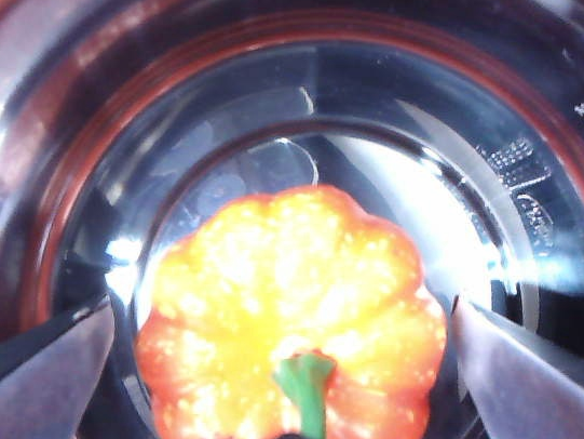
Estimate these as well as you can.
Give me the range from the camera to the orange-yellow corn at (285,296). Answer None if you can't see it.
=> None
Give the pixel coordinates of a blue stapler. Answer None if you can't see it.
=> None
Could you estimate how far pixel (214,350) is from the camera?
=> ~4.2 in.
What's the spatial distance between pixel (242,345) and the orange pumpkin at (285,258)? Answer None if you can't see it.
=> ~0.8 in.
